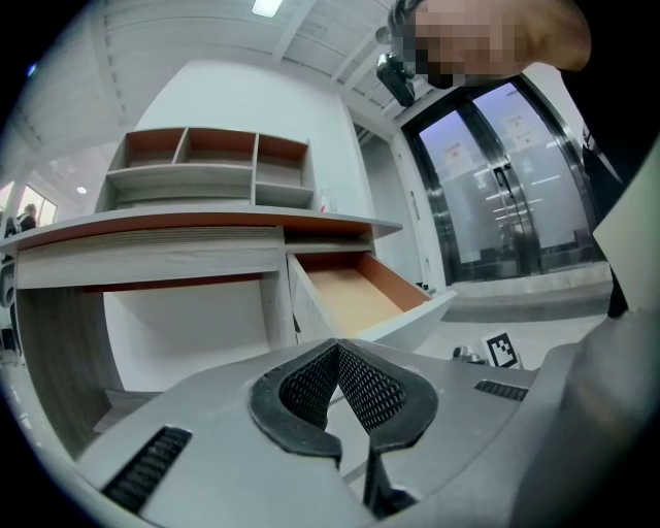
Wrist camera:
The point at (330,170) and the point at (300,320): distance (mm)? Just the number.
910
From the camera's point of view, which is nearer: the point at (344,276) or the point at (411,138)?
point at (344,276)
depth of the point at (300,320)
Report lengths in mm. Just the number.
203
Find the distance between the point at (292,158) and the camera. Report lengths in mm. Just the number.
705
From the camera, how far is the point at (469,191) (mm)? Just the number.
1316
